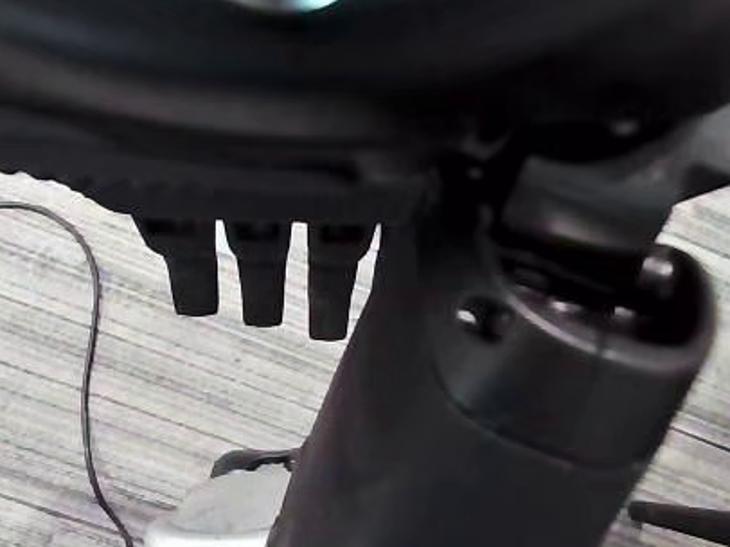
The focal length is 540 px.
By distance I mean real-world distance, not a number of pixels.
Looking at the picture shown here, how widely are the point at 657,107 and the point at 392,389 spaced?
0.040 meters

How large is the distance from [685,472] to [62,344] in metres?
0.775

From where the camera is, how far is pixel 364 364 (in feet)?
0.244

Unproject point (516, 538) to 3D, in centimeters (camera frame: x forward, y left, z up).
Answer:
(6.3, -1.8, -3.1)

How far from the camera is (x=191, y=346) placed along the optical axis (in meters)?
0.581

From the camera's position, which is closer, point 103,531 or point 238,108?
point 238,108

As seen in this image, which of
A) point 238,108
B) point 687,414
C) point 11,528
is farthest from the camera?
point 687,414

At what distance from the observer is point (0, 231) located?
0.561 metres

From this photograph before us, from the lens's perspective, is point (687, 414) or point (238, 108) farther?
point (687, 414)

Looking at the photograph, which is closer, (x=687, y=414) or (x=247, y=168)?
(x=247, y=168)

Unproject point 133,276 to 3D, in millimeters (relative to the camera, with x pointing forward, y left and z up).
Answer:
(584, 255, -3)

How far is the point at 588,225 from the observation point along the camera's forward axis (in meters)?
0.056

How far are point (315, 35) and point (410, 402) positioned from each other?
0.040 m

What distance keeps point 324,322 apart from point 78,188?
0.103m

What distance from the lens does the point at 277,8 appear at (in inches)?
1.68

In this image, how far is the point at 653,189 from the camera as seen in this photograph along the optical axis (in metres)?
0.056

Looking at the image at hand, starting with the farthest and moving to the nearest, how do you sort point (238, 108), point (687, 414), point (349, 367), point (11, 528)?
point (687, 414)
point (11, 528)
point (349, 367)
point (238, 108)

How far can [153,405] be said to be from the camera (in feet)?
1.826

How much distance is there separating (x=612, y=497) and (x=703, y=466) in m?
0.814

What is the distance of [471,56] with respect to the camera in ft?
0.149

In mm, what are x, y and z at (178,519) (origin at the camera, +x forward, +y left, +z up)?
(302, 110, -145)

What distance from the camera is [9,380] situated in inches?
20.77

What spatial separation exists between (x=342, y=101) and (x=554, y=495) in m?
0.047
